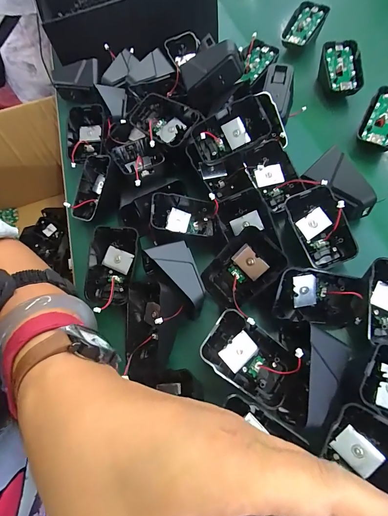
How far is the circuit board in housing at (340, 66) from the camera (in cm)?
36.4
